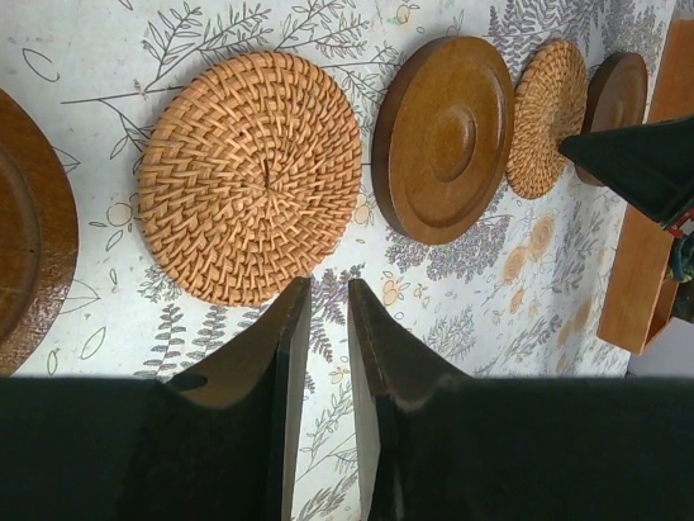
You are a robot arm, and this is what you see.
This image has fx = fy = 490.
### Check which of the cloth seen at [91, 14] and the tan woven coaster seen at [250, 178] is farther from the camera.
tan woven coaster

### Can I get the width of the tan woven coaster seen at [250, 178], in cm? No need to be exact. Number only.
10

